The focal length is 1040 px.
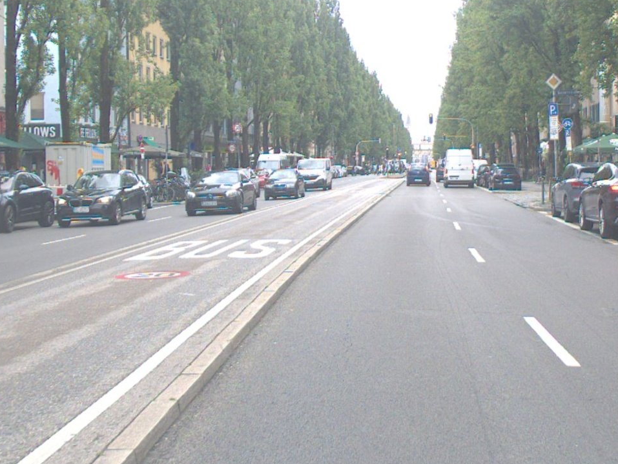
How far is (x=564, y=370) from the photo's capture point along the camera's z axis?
802cm

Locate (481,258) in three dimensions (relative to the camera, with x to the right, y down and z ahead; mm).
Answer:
(2892, 429, 17370)

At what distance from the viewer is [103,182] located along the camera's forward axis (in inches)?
1317

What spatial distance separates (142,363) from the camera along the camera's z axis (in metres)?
7.80

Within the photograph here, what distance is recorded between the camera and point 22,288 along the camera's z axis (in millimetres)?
13236

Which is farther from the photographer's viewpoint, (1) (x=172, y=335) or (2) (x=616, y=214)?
(2) (x=616, y=214)

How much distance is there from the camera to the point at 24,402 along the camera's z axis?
659 cm

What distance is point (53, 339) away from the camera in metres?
8.97

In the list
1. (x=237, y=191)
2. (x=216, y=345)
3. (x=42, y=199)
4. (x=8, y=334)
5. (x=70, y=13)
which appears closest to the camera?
(x=216, y=345)

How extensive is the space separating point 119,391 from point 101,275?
7.83m

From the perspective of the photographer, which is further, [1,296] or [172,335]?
[1,296]

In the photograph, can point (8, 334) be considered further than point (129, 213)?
No

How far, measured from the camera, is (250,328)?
959 cm

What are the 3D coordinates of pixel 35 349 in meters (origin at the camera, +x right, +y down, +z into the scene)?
(-2.17, 0.89, 8.58)

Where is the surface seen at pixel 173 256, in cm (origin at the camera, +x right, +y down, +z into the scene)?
(-221, 37, 1738)

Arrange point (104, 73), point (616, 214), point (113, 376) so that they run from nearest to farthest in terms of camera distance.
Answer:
1. point (113, 376)
2. point (616, 214)
3. point (104, 73)

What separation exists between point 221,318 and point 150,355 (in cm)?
191

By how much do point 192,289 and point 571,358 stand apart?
5.23 metres

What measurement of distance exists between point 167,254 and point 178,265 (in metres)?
1.86

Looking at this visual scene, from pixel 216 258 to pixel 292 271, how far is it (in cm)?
242

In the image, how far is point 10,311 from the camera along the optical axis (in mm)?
10965

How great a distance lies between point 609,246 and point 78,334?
1313 centimetres

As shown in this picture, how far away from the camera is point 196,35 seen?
73.3 m
